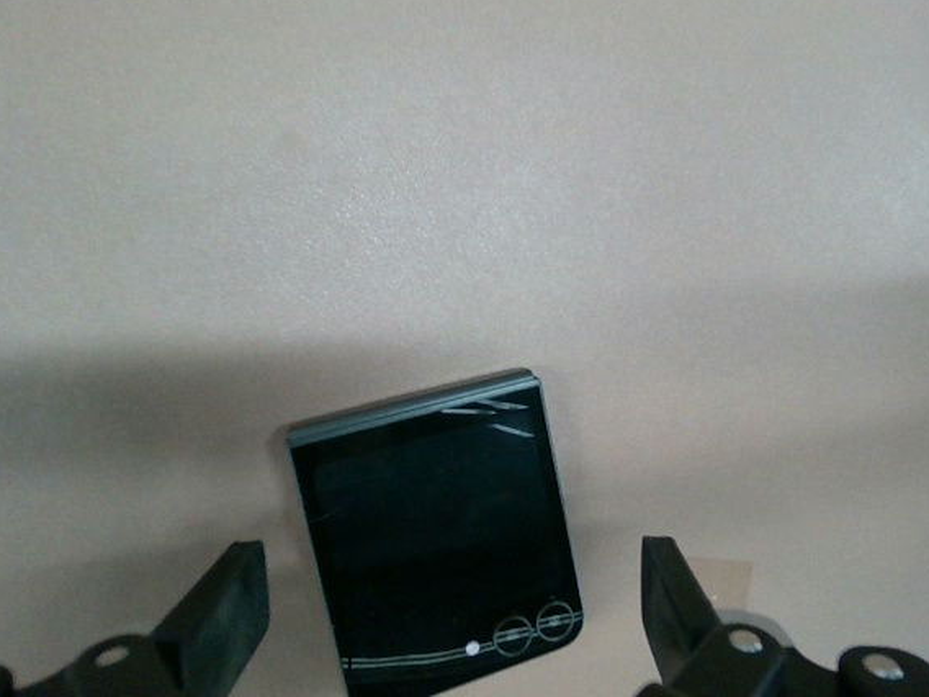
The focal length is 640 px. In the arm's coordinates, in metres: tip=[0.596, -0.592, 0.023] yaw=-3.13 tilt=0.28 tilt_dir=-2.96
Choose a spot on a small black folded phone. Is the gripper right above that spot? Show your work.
Small black folded phone: at (435, 544)
Going straight down, the gripper lands at: (445, 527)
Gap right in the image ≈ -0.002 m
Gap up in the image ≈ -0.005 m
Image right, in the arm's axes = (cos(yaw), sin(yaw)) = (cos(-3.13), sin(-3.13)) = (-1.000, -0.012)
Image up, in the arm's axes = (-sin(yaw), cos(yaw)) = (0.012, -1.000)
Move = gap right × image right + gap up × image up = -0.002 × (-1.000, -0.012) + (-0.005) × (0.012, -1.000) = (0.002, 0.005) m
New position = tip + move = (0.596, -0.592) + (0.002, 0.005) = (0.598, -0.587) m
Length of the move = √(0.002² + 0.005²) = 0.005 m
Lined up (within 0.02 m)? 0.005 < 0.02, so yes
